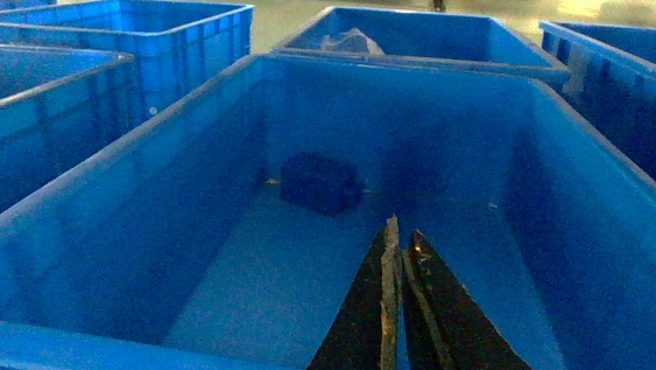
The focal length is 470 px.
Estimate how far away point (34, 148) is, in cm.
38.2
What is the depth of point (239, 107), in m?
0.468
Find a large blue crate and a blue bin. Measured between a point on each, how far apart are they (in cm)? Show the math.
Large blue crate: at (182, 42), depth ~ 68.6 cm
Blue bin: at (455, 42), depth ~ 96.3 cm
Difference across the image ~ 45.7 cm
Depth difference = 96.3 - 68.6 = 27.7 cm
Straight-line distance = sqrt(difference across the image**2 + depth difference**2) = sqrt(45.7**2 + 27.7**2) = 53.4 cm
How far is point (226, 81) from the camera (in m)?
0.433
